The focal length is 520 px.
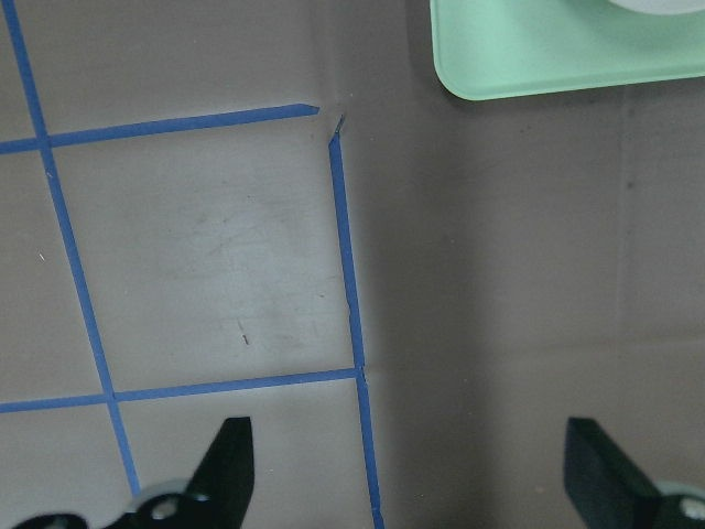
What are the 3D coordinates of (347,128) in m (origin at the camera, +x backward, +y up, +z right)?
(-0.427, 0.112, -0.012)

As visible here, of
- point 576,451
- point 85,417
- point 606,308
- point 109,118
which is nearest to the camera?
point 576,451

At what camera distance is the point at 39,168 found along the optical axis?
0.435 meters

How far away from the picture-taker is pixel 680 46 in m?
0.409

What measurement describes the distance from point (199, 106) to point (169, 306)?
181mm

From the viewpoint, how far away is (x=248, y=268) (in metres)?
0.460

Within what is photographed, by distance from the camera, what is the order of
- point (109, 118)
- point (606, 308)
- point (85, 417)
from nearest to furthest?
point (109, 118) < point (606, 308) < point (85, 417)

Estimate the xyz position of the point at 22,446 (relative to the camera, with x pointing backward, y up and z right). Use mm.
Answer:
(-514, -184, -341)

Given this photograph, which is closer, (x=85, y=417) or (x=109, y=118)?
(x=109, y=118)

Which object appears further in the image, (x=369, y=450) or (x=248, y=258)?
(x=369, y=450)

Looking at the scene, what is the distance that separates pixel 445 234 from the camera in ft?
1.488

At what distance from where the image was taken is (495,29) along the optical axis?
40.7 centimetres

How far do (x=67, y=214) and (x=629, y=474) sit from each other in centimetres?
46.9

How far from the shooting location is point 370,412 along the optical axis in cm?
50.4

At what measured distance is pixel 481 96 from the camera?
0.413 meters

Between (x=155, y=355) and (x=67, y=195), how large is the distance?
162 mm

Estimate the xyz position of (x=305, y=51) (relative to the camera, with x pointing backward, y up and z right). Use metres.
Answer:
(-0.410, 0.170, -0.045)

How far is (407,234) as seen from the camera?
45.3 cm

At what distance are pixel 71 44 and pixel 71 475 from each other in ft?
1.356

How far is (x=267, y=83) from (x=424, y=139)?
137 millimetres

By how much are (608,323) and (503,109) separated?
0.725 ft

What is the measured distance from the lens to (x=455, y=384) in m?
0.495

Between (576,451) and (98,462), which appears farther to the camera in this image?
(98,462)
